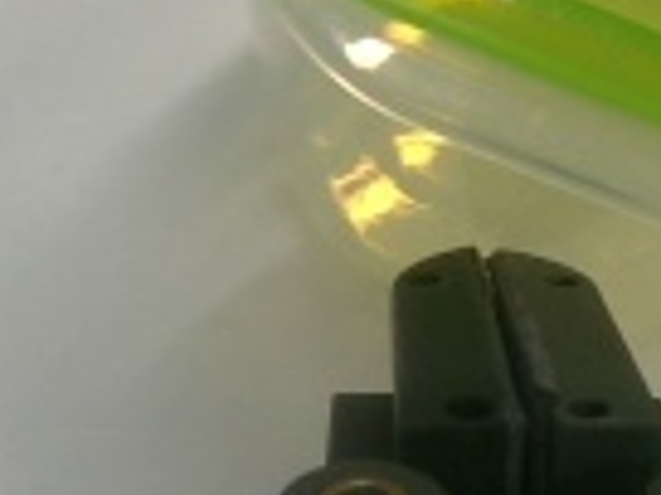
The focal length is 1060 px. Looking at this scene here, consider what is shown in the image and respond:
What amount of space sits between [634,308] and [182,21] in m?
0.072

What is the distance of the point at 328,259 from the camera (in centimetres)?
12.6

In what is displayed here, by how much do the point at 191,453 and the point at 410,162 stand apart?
0.155 ft

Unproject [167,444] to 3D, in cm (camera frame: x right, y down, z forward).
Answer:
(-1.8, 2.2, 11.9)

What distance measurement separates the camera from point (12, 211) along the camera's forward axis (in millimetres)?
131

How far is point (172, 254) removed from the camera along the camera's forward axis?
13.1 centimetres

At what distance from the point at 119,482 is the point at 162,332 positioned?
0.75 inches

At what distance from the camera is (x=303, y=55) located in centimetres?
14.5

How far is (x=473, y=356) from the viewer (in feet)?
0.313

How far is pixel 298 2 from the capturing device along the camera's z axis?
0.480ft

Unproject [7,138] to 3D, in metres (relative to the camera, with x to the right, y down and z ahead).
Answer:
(-0.039, -0.013, 0.136)

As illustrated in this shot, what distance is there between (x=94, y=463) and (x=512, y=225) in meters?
0.060

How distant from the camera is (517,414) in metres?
0.085

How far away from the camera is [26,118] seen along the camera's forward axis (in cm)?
13.8

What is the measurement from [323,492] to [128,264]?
59mm

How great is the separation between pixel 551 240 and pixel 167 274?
50 millimetres

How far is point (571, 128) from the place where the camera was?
14.1 centimetres

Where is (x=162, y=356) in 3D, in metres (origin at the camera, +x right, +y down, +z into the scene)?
(-0.019, 0.013, 0.124)
